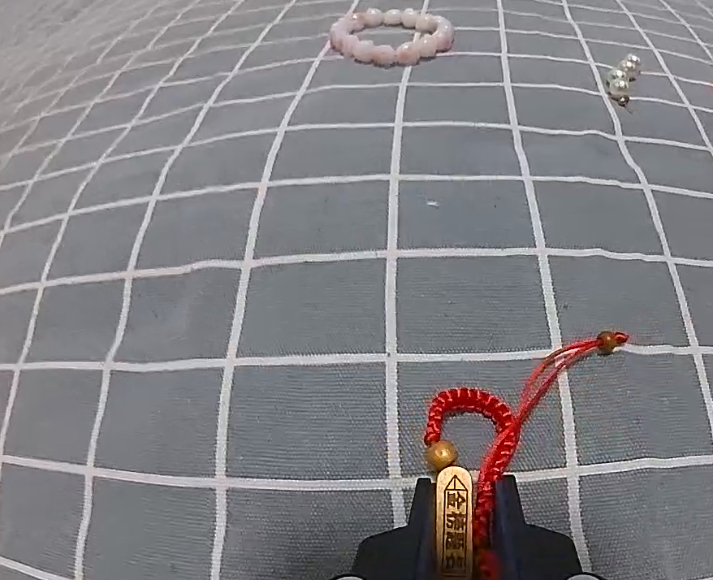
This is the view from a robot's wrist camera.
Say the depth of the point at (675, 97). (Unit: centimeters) 21.8
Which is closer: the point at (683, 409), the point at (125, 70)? point at (683, 409)
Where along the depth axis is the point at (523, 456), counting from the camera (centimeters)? 12.2
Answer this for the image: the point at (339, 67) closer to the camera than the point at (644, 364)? No
